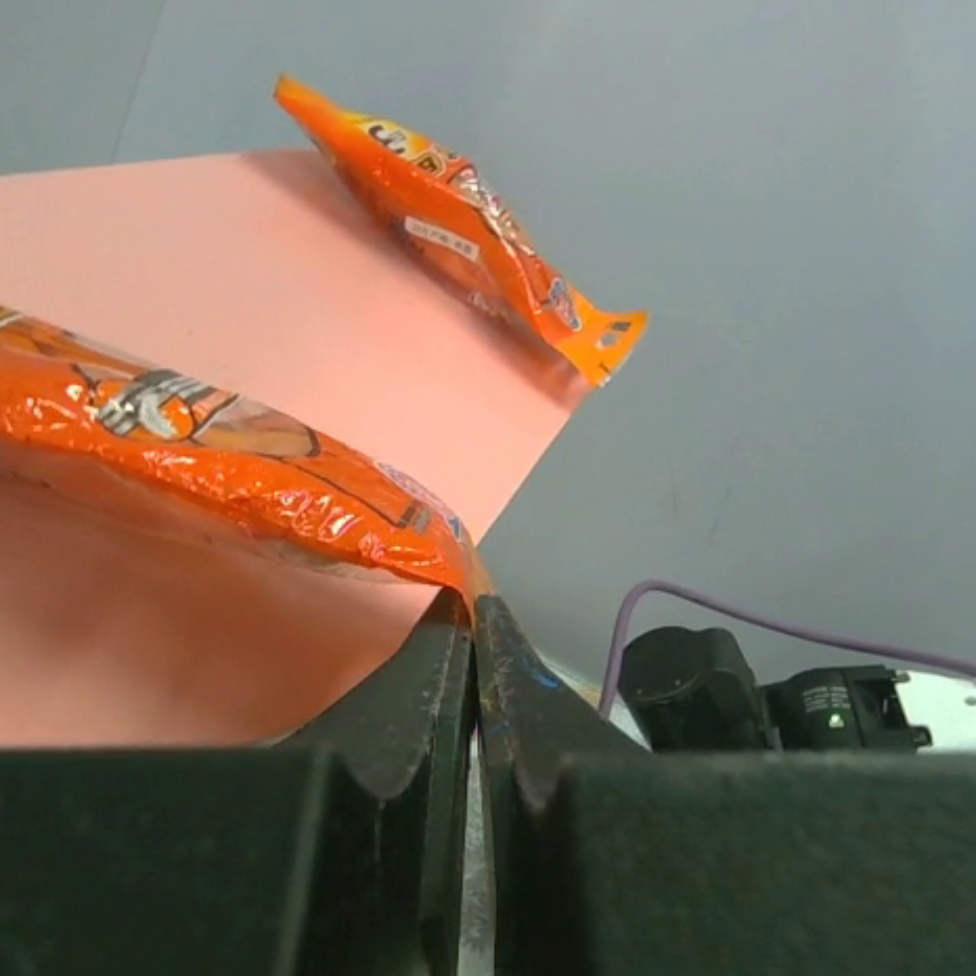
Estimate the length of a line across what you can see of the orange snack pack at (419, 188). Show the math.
Real size ≈ 18.0 cm
Edge pixels: (297, 82), (621, 364)
Apparent size = √((621 − 297)² + (364 − 82)²) = 430 px
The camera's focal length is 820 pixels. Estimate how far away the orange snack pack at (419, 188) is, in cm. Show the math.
Depth = focal length × real size ÷ apparent size = 820 × 18.0 ÷ 430 = 34.3 cm
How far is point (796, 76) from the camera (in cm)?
54.0
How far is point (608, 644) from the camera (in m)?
0.830
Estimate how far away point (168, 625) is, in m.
0.157
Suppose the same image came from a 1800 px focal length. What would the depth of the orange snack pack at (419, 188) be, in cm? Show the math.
Depth = focal length × real size ÷ apparent size = 1800 × 18.0 ÷ 430 = 75.3 cm
